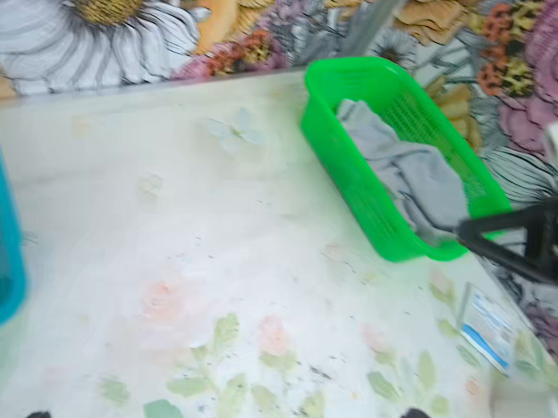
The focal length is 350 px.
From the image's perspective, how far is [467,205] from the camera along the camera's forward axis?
0.697 m

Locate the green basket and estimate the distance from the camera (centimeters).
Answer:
(336, 146), 60.3 centimeters

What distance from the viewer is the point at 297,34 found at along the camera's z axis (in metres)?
0.752

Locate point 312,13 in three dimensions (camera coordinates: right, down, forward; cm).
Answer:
(5.5, -35.0, 72.5)

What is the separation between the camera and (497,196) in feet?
2.163

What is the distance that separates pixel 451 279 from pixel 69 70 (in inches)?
27.51

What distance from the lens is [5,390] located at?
0.984 feet

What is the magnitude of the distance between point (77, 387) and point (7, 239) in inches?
6.25

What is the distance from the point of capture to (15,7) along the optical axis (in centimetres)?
41.0

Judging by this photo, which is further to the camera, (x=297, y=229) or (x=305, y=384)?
(x=297, y=229)

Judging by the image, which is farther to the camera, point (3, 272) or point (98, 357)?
point (98, 357)

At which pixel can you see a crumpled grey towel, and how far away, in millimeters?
(408,173), 671 millimeters

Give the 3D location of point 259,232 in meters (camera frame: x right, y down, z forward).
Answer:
(-0.034, 0.034, 0.529)

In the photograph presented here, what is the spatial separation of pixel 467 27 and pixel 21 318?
0.831 meters

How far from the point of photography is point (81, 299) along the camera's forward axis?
0.373 metres

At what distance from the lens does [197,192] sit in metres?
0.517

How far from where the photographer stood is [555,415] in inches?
18.82

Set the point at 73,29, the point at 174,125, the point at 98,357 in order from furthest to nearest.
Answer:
1. the point at 174,125
2. the point at 73,29
3. the point at 98,357

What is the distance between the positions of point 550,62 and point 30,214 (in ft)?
2.631
